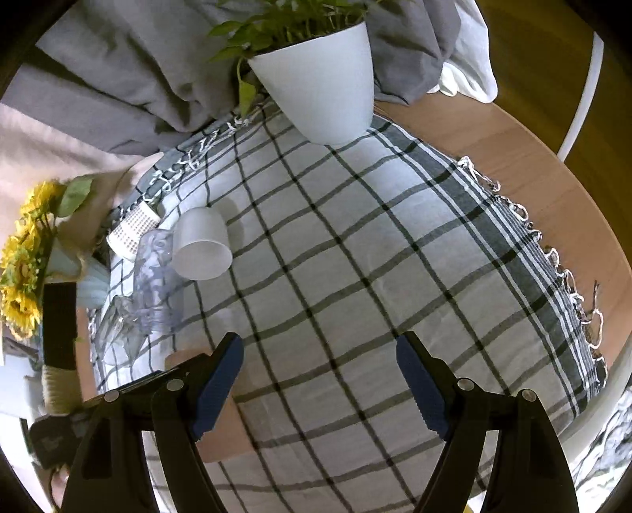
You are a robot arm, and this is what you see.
Which is closer to the camera if you compare the surface at (447, 276) and the surface at (123, 200)?
the surface at (447, 276)

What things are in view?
A potted green plant, yellow flowers, a few cups and clear glassware, and a fringed checked cloth on a round wooden table, with gray fabric behind and a black gripper in front.

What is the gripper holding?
The gripper is open and holding nothing.

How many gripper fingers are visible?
Two.

